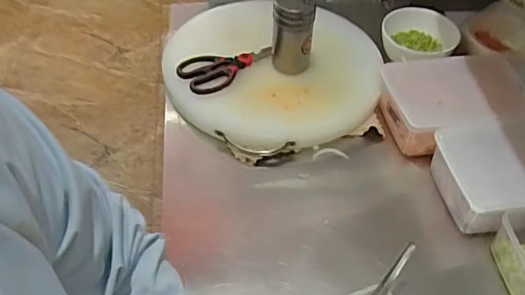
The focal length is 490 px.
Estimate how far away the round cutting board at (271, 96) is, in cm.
83.7
